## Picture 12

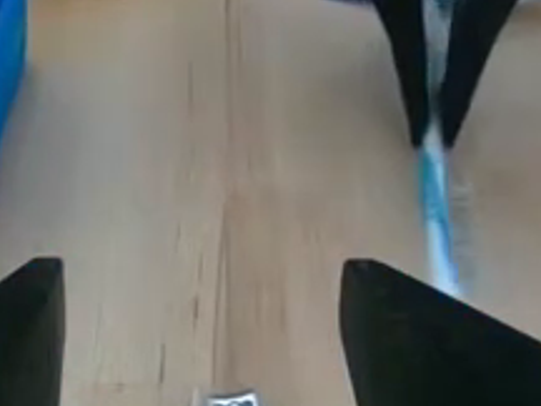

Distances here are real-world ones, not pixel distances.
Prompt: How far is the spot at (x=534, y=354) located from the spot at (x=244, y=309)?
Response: 19.7cm

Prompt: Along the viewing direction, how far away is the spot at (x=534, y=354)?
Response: 8.0cm

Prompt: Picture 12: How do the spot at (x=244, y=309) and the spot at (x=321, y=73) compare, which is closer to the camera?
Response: the spot at (x=244, y=309)

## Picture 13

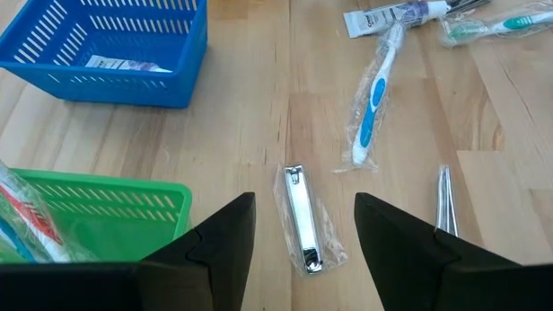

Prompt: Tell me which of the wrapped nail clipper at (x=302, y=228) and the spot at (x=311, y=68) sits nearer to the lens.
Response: the wrapped nail clipper at (x=302, y=228)

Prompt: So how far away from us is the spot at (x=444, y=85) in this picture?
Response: 27.1cm

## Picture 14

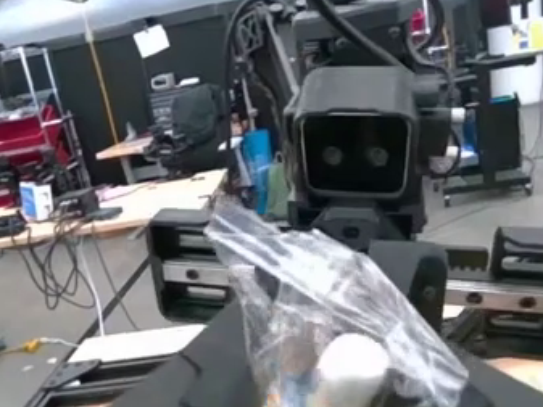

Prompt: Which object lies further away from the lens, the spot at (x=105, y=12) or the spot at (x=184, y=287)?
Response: the spot at (x=105, y=12)

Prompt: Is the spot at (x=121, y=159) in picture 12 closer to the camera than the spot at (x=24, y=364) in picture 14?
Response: yes

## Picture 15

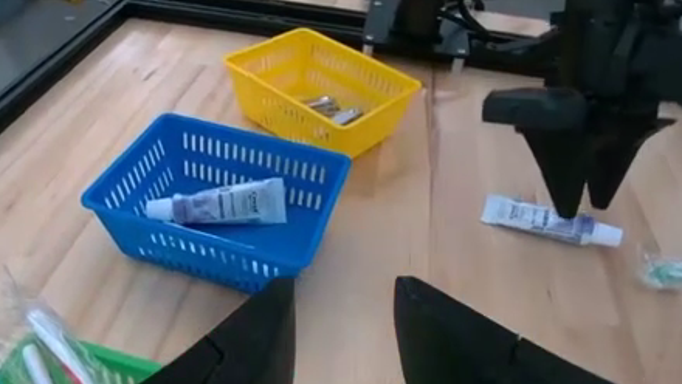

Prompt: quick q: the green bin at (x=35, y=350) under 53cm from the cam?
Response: yes

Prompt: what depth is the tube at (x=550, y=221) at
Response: 41.3cm

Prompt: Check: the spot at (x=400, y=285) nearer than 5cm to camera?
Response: no

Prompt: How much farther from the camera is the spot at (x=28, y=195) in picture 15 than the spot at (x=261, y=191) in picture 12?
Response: 7.6cm

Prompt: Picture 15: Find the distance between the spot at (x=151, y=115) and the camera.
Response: 47.6cm

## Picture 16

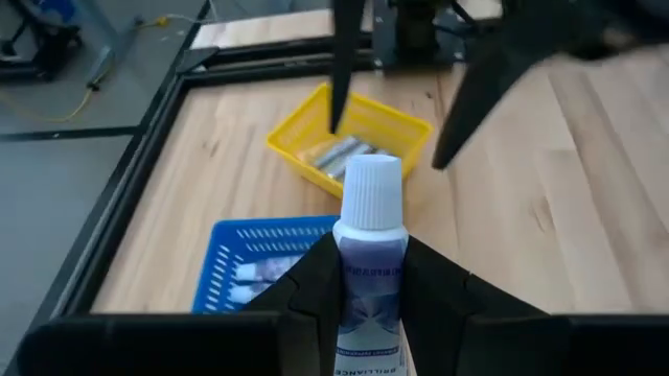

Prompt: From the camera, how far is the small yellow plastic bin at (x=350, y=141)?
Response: 41.6cm

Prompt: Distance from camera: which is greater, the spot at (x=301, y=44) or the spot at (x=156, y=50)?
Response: the spot at (x=156, y=50)

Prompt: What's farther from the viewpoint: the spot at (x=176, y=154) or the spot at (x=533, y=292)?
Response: the spot at (x=176, y=154)

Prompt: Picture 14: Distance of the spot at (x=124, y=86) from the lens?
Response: 474.9cm

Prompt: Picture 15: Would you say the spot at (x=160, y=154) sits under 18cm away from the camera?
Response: no

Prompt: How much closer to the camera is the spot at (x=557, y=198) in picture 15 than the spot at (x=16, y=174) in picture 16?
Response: 145.7cm

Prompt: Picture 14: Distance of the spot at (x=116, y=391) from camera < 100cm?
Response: yes

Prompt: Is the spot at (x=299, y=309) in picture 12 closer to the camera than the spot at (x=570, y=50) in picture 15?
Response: yes

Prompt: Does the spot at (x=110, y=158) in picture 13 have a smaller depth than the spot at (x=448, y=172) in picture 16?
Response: yes

